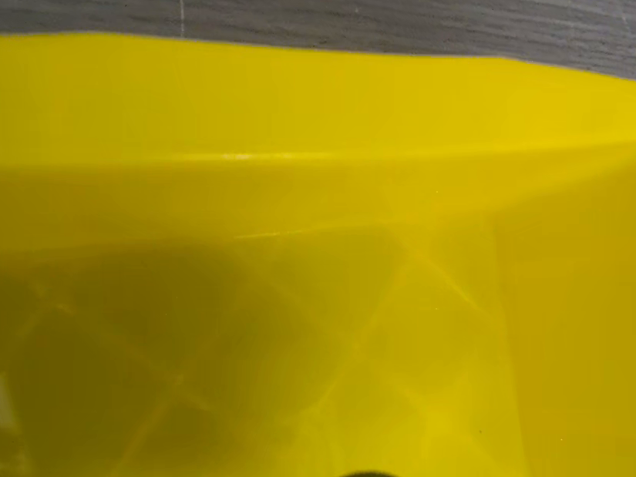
Please identify which of pixel <32, 99> and pixel <504, 468> is nearest the camera. pixel <32, 99>
Distance between pixel <552, 402> and pixel <76, 250> please
In centimeters, please. Just the number. 14.1
Depth of pixel <195, 369> from the viewer, in centimeters? Just the number. 13.7
Which sits further from the lens, pixel <37, 169> or pixel <552, 402>? pixel <552, 402>
For this photo, is pixel <76, 250> or pixel <335, 283> closer to the camera? pixel <76, 250>
Quick check: how far is pixel <504, 468> from pixel <37, 169>, in centimeters? Just the number. 15.8
